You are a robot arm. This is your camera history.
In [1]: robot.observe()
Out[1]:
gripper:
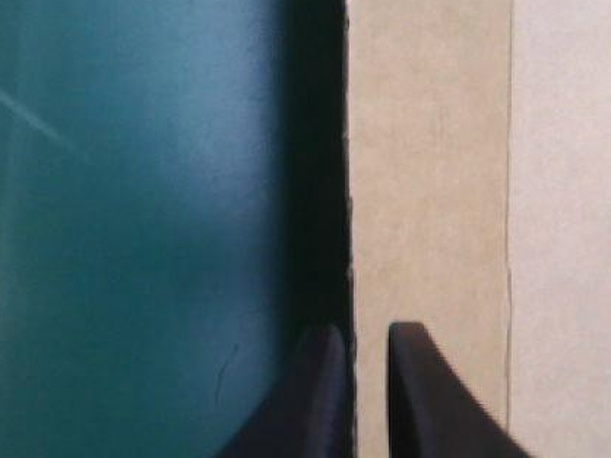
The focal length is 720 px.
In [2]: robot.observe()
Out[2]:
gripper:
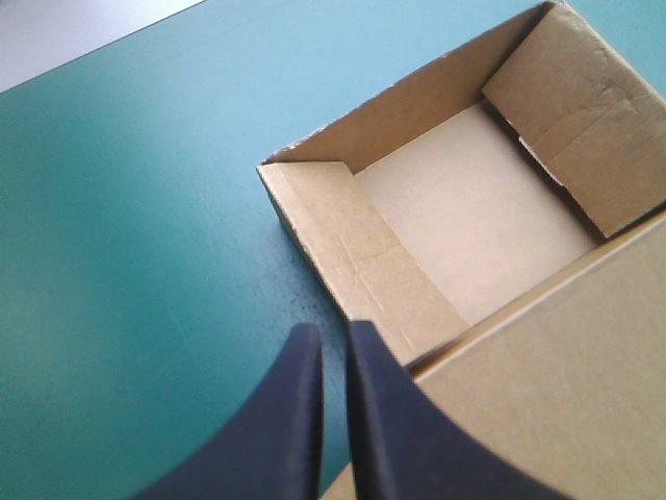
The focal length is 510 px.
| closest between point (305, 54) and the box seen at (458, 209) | the box seen at (458, 209) |
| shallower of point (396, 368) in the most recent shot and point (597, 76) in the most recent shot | point (396, 368) in the most recent shot |
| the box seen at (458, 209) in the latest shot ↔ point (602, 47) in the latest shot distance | 16.6 cm |
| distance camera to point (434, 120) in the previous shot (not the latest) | 24.0 cm |
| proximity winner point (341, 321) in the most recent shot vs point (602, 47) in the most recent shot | point (602, 47) in the most recent shot |
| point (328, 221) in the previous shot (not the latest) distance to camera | 24.6 cm |
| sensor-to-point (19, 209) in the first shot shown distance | 22.7 cm |
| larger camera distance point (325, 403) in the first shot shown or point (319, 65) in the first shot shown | point (319, 65) in the first shot shown |
